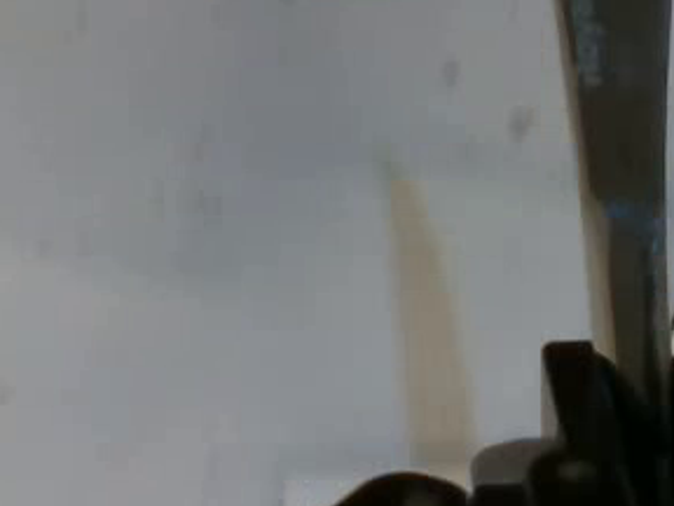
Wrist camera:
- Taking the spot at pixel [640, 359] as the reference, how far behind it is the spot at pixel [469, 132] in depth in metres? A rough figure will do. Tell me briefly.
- The spot at pixel [469, 132] is 0.24 metres farther back.
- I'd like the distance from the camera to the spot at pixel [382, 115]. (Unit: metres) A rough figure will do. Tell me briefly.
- Estimated at 0.41 metres.
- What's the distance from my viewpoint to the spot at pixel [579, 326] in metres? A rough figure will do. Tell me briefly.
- Close to 0.38 metres.
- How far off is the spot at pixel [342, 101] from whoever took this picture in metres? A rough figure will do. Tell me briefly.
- Estimated at 0.42 metres.
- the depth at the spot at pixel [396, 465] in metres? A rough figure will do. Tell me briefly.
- Roughly 0.38 metres.
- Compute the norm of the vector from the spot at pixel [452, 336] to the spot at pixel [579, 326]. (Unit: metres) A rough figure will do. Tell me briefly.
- 0.03 metres
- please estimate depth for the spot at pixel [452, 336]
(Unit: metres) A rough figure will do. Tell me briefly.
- It's roughly 0.39 metres from the lens.
